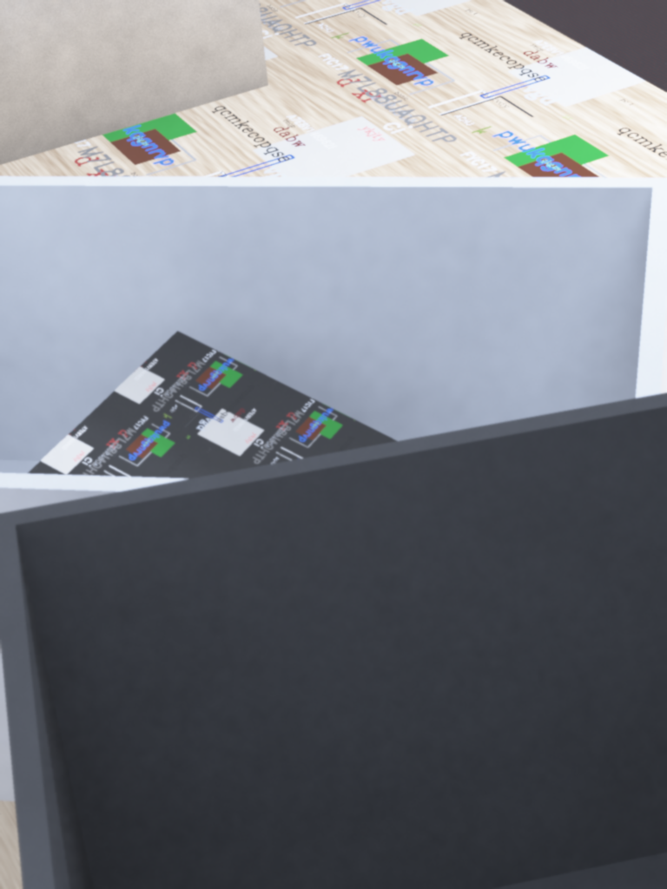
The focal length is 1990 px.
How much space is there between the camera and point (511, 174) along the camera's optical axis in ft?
4.328

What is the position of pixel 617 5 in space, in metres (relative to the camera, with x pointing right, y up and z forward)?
(0.547, 0.844, 3.832)

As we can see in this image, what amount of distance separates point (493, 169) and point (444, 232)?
0.381 meters

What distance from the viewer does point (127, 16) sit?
4.554 feet

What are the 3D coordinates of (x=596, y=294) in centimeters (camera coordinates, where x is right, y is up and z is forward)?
(12.7, 7.2, 96.4)

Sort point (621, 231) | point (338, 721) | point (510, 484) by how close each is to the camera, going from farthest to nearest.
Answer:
point (621, 231) → point (338, 721) → point (510, 484)

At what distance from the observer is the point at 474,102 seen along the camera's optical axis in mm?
1416

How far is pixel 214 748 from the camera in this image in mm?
728

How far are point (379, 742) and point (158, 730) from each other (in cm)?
8.4

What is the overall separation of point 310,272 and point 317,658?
31.4cm

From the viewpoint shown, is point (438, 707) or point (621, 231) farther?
point (621, 231)

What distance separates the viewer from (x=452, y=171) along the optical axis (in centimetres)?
132.9

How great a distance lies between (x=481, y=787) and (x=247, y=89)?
0.808m

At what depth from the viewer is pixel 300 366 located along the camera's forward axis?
101.7 centimetres

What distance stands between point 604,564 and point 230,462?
260 millimetres

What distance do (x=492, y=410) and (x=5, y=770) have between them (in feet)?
1.026

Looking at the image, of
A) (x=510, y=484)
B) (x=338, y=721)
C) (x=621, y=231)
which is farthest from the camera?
(x=621, y=231)

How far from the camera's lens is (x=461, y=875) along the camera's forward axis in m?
0.790

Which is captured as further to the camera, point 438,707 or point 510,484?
point 438,707

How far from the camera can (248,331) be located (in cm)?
101.0

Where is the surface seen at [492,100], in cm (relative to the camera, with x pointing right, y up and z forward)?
(11.3, 24.4, 141.5)

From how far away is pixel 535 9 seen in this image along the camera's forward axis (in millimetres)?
3852
